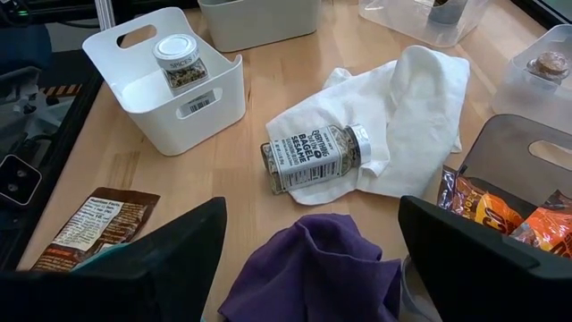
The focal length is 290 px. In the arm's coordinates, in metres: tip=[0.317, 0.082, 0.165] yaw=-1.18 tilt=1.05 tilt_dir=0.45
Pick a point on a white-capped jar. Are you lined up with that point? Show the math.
White-capped jar: pixel (181, 61)
Spot straight below the gripper: (316, 292)
Offset right in the picture ≈ -0.118 m
Offset up in the picture ≈ 0.204 m
Picture right, in the arm's axes = (cos(yaw), sin(yaw)) = (cos(-1.18), sin(-1.18)) = (0.381, -0.925)
Picture up, in the arm's axes = (-sin(yaw), cos(yaw)) = (0.925, 0.381)
Move = offset right × picture right + offset up × picture up = -0.118 × (0.381, -0.925) + 0.204 × (0.925, 0.381) = (0.144, 0.187) m
Target = tip + move = (0.317, 0.082) + (0.144, 0.187) = (0.461, 0.269) m
Length of the move = √(0.144² + 0.187²) = 0.236 m
Lined up (within 0.02 m)? 0.236 ≥ 0.02, so no
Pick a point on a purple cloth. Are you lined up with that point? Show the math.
Purple cloth: pixel (312, 259)
Spot straight below the gripper: (316, 292)
Offset right in the picture ≈ -0.001 m
Offset up in the picture ≈ 0.019 m
Picture right, in the arm's axes = (cos(yaw), sin(yaw)) = (cos(-1.18), sin(-1.18)) = (0.381, -0.925)
Picture up, in the arm's axes = (-sin(yaw), cos(yaw)) = (0.925, 0.381)
Move = offset right × picture right + offset up × picture up = -0.001 × (0.381, -0.925) + 0.019 × (0.925, 0.381) = (0.017, 0.008) m
Target = tip + move = (0.317, 0.082) + (0.017, 0.008) = (0.334, 0.090) m
Length of the move = √(0.017² + 0.008²) = 0.019 m
Lined up (within 0.02 m)? 0.019 < 0.02, so yes
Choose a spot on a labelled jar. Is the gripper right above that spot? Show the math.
Labelled jar: pixel (318, 156)
Spot straight below the gripper: (316, 292)
Offset right in the picture ≈ 0.010 m
Offset up in the picture ≈ 0.128 m
Picture right, in the arm's axes = (cos(yaw), sin(yaw)) = (cos(-1.18), sin(-1.18)) = (0.381, -0.925)
Picture up, in the arm's axes = (-sin(yaw), cos(yaw)) = (0.925, 0.381)
Move = offset right × picture right + offset up × picture up = 0.010 × (0.381, -0.925) + 0.128 × (0.925, 0.381) = (0.122, 0.040) m
Target = tip + move = (0.317, 0.082) + (0.122, 0.040) = (0.439, 0.122) m
Length of the move = √(0.122² + 0.040²) = 0.128 m
Lined up (within 0.02 m)? 0.128 ≥ 0.02, so no
